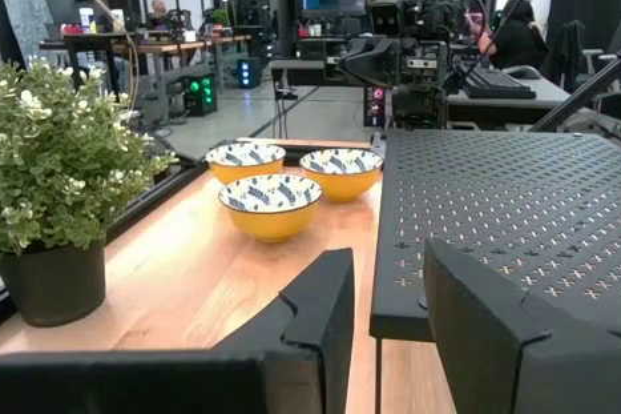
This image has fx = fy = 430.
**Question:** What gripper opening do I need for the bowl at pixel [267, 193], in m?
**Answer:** Edge to edge, the bowl at pixel [267, 193] spans 0.098 m.

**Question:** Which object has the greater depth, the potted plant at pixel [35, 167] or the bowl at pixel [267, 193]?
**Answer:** Seen from the camera, of the potted plant at pixel [35, 167] and the bowl at pixel [267, 193] the further one is the bowl.

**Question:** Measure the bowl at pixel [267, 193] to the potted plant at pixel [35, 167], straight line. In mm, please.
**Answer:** Between the bowl at pixel [267, 193] and the potted plant at pixel [35, 167], the distance is 290 mm.

